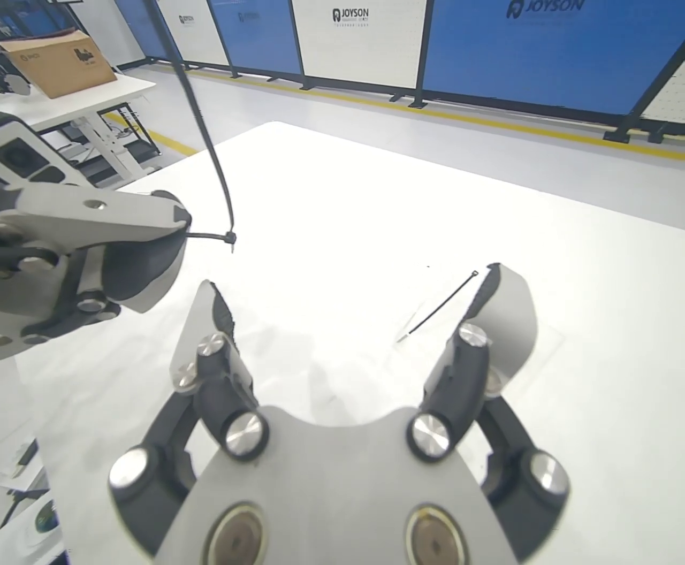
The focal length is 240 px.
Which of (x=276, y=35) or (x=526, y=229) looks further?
(x=276, y=35)

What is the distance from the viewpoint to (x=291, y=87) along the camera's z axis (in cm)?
251.6

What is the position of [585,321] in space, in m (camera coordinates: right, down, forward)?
(0.217, 0.053, 0.227)

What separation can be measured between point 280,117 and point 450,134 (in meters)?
1.471

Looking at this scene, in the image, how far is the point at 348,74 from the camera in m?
2.239

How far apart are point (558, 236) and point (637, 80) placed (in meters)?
1.884

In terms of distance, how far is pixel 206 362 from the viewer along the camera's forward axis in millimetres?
74

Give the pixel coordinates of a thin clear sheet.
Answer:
(545, 346)

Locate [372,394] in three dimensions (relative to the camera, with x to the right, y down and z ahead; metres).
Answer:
(0.013, 0.110, 0.202)

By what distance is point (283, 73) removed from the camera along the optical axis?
2.607 m

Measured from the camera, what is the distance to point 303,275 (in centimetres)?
29.6

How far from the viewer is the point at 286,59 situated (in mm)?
2476

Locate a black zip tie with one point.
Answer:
(215, 160)

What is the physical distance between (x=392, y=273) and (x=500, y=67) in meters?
2.110

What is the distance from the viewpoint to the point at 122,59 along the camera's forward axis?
3.352 meters

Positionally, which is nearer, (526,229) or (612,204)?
(526,229)

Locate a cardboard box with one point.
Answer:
(59, 61)

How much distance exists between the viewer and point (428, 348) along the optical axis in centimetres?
22.5

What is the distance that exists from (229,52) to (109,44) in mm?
1964

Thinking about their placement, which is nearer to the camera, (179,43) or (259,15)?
(259,15)
